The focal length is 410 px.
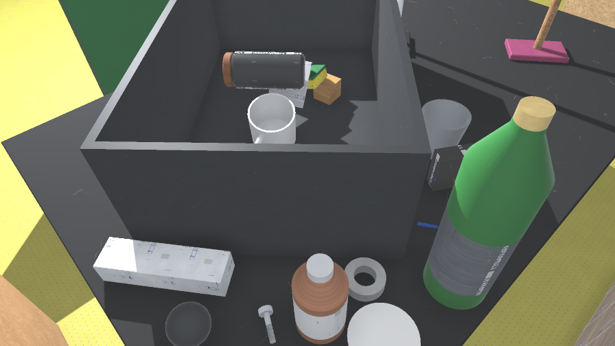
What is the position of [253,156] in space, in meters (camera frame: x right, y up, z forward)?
(-0.062, 0.018, 0.473)

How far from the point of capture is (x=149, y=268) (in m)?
0.571

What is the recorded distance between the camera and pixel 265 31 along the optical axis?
99.3 cm

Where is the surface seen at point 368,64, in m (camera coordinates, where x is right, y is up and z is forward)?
(0.144, 0.253, 0.968)

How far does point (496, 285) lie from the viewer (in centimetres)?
58.4

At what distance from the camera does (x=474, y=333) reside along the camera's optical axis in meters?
1.158

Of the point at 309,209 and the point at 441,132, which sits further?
the point at 441,132

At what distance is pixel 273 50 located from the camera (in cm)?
102.2

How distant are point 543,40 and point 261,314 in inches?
34.57

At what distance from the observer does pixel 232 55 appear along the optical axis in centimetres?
75.1

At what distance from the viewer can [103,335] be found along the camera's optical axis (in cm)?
118.3

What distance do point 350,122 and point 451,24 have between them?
0.492 m

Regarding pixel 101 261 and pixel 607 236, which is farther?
pixel 607 236

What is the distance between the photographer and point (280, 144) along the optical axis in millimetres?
473

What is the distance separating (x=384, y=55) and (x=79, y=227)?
60.4 centimetres

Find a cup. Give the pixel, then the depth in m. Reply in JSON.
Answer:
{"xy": [445, 119], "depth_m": 0.759}

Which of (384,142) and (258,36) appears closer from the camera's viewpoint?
(384,142)

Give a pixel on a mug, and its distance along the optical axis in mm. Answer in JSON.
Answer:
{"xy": [272, 119], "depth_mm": 802}

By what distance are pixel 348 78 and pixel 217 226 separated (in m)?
0.505

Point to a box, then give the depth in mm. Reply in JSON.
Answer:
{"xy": [165, 266], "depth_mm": 573}
